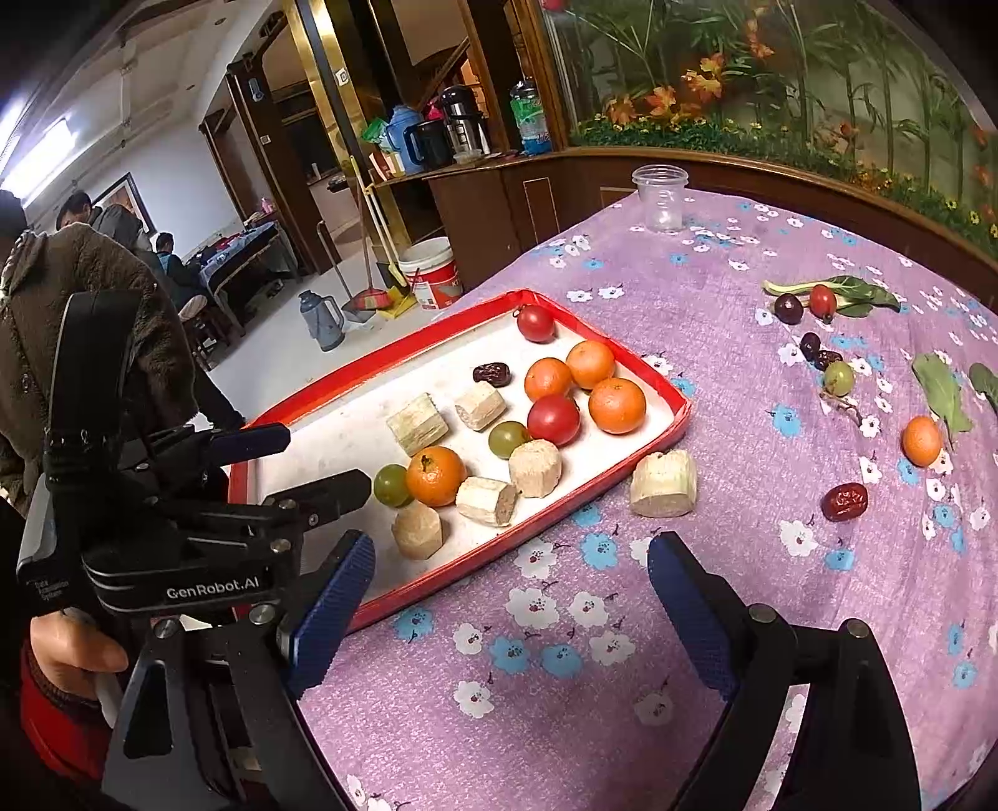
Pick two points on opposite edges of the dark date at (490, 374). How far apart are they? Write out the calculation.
True size ≈ 2.9 cm
Endpoints: (472, 374), (511, 374)
Size in pixels = 511 - 472 = 39 px
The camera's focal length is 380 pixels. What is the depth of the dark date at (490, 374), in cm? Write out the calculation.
Depth = focal length · true size / size in pixels = 380 · 2.9 / 39 = 28.3 cm
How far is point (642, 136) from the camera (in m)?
0.973
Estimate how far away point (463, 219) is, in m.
1.489
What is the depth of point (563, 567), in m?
0.192
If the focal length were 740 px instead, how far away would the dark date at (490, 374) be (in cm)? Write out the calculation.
Depth = focal length · true size / size in pixels = 740 · 2.9 / 39 = 55.0 cm
